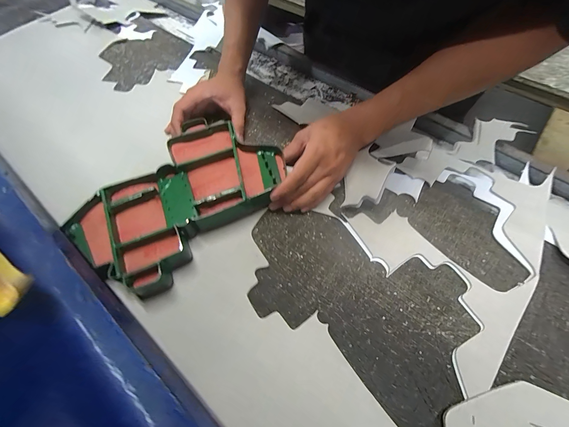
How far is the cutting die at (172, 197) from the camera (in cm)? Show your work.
Endpoints: (102, 279), (261, 145)
Actual span ≈ 27.5 cm
Apparent span = sqrt((261 - 102)^2 + (279 - 145)^2) = 208 px
Focal length ≈ 260 px
Depth = focal length * actual span / apparent span = 260 * 27.5 / 208 = 34.4 cm
